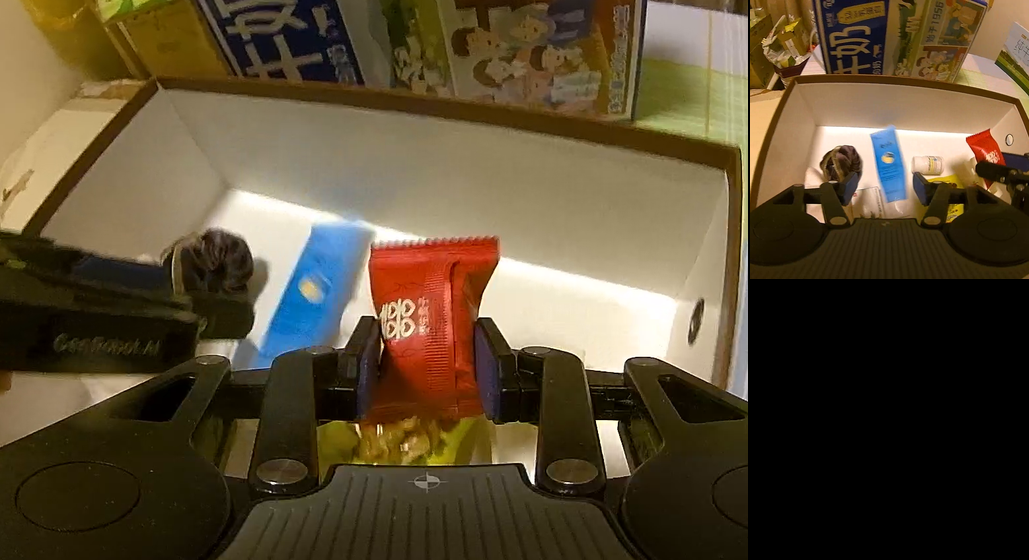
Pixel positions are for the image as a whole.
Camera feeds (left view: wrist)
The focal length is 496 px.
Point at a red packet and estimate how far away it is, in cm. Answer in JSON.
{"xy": [431, 323], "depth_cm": 13.4}
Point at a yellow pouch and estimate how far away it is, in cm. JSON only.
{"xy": [409, 441], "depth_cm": 21.5}
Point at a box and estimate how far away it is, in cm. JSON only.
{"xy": [734, 217], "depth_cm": 14.8}
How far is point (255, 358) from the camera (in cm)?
25.7
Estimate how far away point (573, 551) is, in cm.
4.3
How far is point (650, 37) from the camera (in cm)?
40.0
